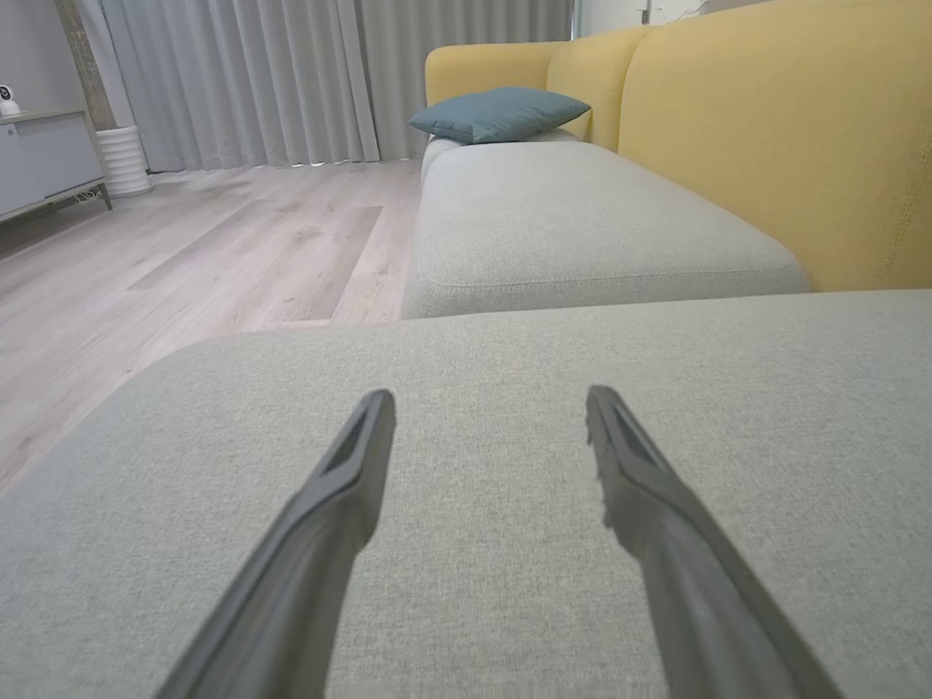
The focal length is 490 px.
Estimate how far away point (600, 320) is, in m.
0.44
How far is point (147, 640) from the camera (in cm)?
20.2
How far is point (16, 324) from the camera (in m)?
1.36
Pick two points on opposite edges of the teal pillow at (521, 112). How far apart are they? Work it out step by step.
Actual size ≈ 65.5 cm
Endpoints: (409, 123), (589, 106)
Size in pixels = sqrt((589 - 409)^2 + (123 - 106)^2) = 181 px
